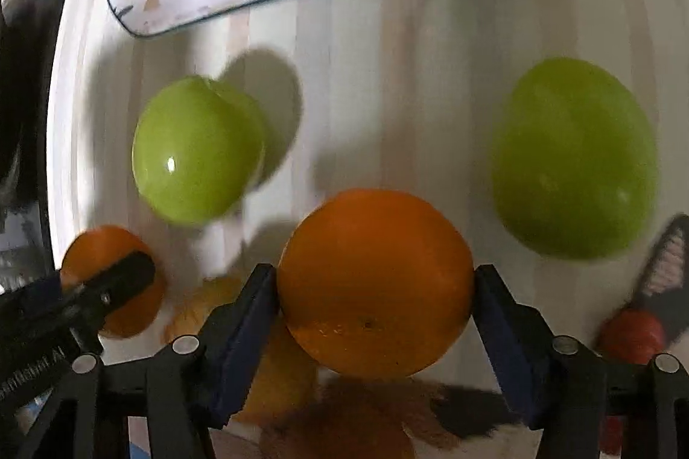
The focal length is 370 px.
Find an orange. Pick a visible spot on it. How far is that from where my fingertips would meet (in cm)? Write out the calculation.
Where the fingertips would meet: pixel (376, 278), depth: about 12.9 cm
Orange: pixel (374, 281), depth: about 9.5 cm
Ahead = object depth - fingertip depth = 9.5 - 12.9 = -3.4 cm
Right of the fingertips: about -0.1 cm
Down from the fingertips: about -0.9 cm
Straight-line distance = sqrt(ahead^2 + right^2 + down^2) = sqrt((-3.4)^2 + (-0.1)^2 + (-0.9)^2) = 3.5 cm
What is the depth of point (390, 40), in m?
0.144
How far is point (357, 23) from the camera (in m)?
0.147
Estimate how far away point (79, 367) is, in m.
0.056
